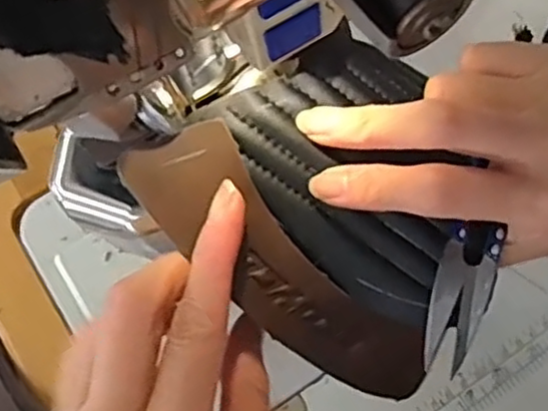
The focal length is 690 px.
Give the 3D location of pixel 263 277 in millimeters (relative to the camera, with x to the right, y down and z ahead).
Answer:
(-2, 25, 243)

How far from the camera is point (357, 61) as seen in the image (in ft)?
0.820

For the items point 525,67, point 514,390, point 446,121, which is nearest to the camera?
point 446,121

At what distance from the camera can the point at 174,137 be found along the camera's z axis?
0.232m

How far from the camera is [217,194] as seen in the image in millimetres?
231

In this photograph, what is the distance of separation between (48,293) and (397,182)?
0.882 feet

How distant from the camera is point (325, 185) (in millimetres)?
233

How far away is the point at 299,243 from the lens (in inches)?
9.71

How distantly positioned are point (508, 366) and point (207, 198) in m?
0.227

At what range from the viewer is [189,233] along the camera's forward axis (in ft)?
0.758

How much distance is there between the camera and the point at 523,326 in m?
0.380

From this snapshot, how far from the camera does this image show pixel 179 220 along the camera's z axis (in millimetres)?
231

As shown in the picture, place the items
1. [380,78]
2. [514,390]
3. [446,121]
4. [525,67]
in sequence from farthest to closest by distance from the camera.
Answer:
[514,390] > [380,78] > [525,67] > [446,121]

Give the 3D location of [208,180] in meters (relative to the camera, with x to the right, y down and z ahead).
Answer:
(-0.020, -0.008, 0.232)

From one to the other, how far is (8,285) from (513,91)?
1.040 feet

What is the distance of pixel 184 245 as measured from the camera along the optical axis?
9.14 inches

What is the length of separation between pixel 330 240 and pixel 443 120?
6.4 cm

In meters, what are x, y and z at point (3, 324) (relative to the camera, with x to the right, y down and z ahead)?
(-0.146, 0.065, 0.420)

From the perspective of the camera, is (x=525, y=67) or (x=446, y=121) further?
(x=525, y=67)

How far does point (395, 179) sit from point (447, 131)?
0.023 m

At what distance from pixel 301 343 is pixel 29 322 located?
222mm

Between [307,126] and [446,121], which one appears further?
[307,126]

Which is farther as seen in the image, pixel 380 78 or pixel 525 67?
pixel 380 78
